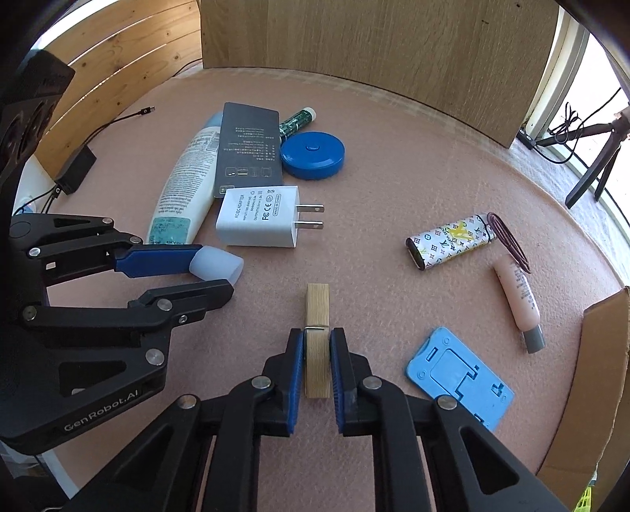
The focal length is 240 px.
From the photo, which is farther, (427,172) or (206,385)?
(427,172)

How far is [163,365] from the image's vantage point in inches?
2.68

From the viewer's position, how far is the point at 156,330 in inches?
3.05

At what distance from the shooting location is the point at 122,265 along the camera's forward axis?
0.10 meters

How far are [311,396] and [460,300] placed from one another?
10.7cm

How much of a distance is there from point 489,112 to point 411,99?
0.10m

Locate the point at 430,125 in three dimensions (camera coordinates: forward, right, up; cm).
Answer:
(21.1, 12.6, 16.4)

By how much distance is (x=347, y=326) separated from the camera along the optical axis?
13.1 centimetres

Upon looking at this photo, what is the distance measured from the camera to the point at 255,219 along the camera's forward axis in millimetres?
133

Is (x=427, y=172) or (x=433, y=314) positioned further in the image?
(x=427, y=172)

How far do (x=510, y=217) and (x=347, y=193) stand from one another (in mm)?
151

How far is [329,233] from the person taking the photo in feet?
0.51

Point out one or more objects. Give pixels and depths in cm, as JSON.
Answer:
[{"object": "patterned lighter", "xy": [453, 240], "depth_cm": 14.0}, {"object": "wooden clothespin", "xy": [317, 315], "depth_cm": 12.4}, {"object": "blue phone stand", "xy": [459, 378], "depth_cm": 11.2}, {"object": "pink tube", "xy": [518, 295], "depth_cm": 11.9}]

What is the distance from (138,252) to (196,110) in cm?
24.9

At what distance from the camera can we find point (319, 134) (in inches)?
6.99

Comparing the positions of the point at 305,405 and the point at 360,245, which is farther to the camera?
the point at 360,245

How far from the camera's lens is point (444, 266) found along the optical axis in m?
0.14

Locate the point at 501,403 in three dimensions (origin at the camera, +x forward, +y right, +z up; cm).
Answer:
(10.0, 11.3, -8.0)
